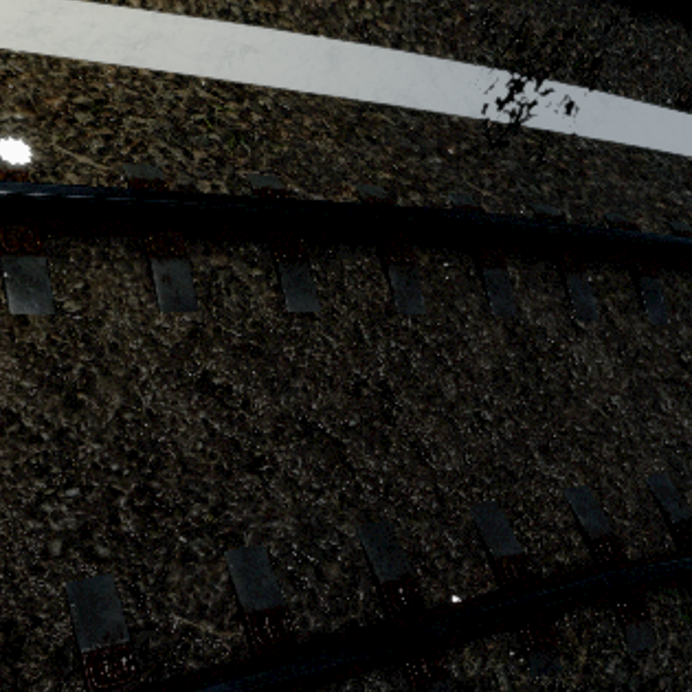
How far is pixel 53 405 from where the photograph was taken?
105 inches

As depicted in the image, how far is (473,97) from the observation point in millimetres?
5641

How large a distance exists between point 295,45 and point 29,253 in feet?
8.79

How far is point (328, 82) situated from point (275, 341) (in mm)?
2207

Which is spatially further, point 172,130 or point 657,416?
point 657,416

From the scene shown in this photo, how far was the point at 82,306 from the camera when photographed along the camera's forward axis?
2.95 meters

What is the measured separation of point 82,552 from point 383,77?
3945 mm

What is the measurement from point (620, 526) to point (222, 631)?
2372mm

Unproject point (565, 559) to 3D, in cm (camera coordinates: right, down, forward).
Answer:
(108, 109, 357)

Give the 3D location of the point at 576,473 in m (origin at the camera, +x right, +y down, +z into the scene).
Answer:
(1.22, 0.73, 3.95)

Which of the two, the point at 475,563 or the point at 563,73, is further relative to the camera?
the point at 563,73

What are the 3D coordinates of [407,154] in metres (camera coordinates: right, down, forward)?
(0.34, -1.13, 4.73)

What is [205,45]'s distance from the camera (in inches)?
175

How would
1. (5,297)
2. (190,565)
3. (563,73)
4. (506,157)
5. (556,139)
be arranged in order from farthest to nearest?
(563,73) > (556,139) > (506,157) > (5,297) > (190,565)

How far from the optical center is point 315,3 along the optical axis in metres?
5.13

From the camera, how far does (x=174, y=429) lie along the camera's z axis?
2.87 meters

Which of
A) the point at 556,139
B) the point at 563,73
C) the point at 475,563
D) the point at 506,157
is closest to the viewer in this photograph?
the point at 475,563

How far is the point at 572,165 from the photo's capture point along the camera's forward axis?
568 centimetres

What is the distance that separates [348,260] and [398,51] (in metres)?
2.24

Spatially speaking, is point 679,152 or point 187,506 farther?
point 679,152

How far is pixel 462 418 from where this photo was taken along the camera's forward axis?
147 inches

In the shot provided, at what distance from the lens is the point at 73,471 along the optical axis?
2.55 metres

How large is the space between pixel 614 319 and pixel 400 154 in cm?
171
